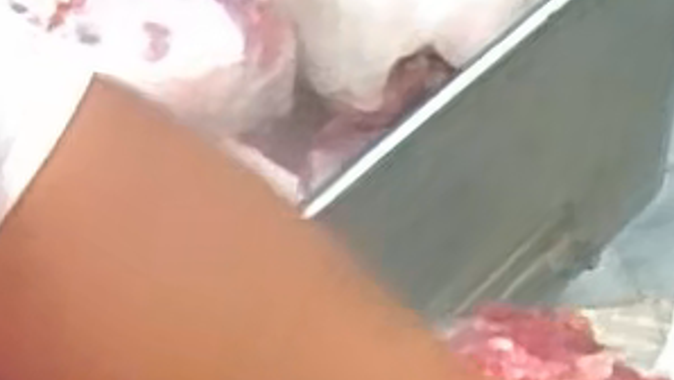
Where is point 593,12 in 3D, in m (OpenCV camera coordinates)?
(0.216, -0.150, 1.239)

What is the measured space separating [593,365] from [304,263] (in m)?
0.211

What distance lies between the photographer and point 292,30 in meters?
1.343

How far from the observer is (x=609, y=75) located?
129.3 cm

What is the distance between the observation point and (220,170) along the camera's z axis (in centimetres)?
40.1

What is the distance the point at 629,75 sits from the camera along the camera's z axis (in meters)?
1.309

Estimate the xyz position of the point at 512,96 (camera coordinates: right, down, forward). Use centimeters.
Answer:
(14.0, -7.5, 117.6)

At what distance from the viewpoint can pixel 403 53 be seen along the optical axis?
1.332 meters

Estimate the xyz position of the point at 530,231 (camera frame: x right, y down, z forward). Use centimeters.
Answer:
(16.3, 3.5, 125.1)

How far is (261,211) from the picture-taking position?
0.401 metres

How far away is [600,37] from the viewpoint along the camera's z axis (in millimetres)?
1260

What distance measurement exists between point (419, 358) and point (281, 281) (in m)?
0.047

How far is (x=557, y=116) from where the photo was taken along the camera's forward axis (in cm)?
124.7

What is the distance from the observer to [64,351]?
391 mm
